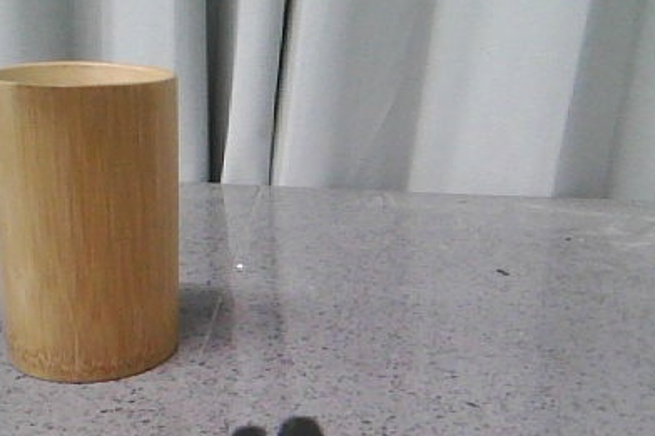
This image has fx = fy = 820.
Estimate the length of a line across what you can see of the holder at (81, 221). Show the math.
True span ≈ 14.9 cm
Edge pixels: (76, 60), (92, 382)
Span in pixels = √((92 − 76)² + (382 − 60)²) = 322 px
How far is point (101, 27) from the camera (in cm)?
68.4
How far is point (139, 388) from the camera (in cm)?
35.5
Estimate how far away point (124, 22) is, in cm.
67.2
